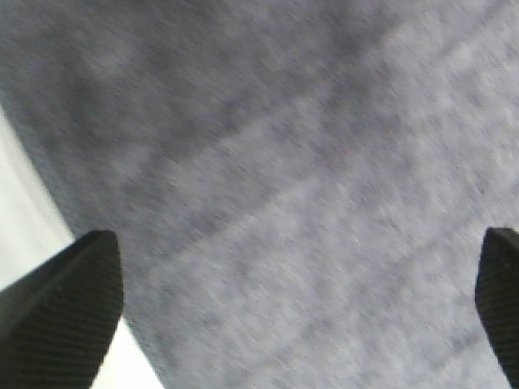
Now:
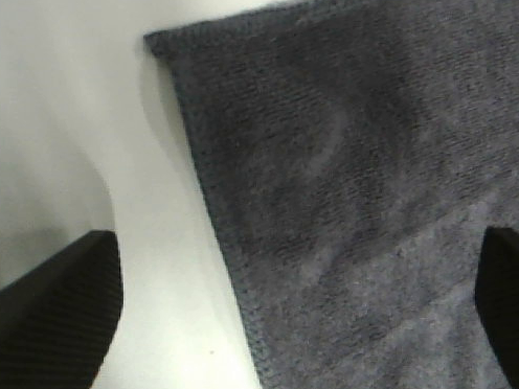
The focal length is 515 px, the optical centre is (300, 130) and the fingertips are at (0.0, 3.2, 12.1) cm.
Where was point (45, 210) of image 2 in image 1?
out of view
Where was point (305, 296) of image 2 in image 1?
[127, 194]
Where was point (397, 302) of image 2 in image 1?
[232, 198]
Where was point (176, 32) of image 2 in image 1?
out of view
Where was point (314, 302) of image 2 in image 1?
[139, 200]
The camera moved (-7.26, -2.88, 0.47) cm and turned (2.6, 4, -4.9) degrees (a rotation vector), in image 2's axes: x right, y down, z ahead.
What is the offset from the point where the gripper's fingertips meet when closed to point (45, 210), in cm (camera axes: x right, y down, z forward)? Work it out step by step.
Match in image 1: out of view, so can't triangulate
Depth by eye ≈ 13.0 cm
Right of the camera = (x - centre x) · depth / focal length = (45 - 300) · 13.0 / 515 = -6.4 cm
Down from the camera = (y - centre y) · depth / focal length = (210 - 130) · 13.0 / 515 = 2.0 cm
From the fingertips = (right, down, depth) - fingertips = (-6.4, 2.0, 13.0) - (0.0, 3.2, 12.1) = (-6.4, -1.2, 0.9) cm
Would the fingertips close on that exact spot? no
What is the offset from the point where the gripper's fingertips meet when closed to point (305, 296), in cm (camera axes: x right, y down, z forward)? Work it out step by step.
Match in image 1: (127, 194)
Lens distortion: small
Corrected for the turn = (127, 194) rotated by (-2.6, -4, 4.9) degrees = (79, 203)
Disparity in x = 79 - 305 = -226 px
Pixels from centre = 79 - 300 = -221 px
Depth = (focal length · move right - pixels from centre · move ahead) / disparity = (515 · (-7.26) - (-221) · 0.47) / (-226) = (-3738.9 - (-103.87)) / (-226) = -3635.03 / (-226) = 16.1 cm
Right of the camera = (x - centre x) · depth / focal length = (305 - 300) · 16.1 / 515 = 0.2 cm
Down from the camera = (y - centre y) · depth / focal length = (296 - 130) · 16.1 / 515 = 5.2 cm
From the fingertips = (right, down, depth) - fingertips = (0.2, 5.2, 16.1) - (0.0, 3.2, 12.1) = (0.2, 2.0, 4.0) cm
Would the fingertips close on that exact spot? no
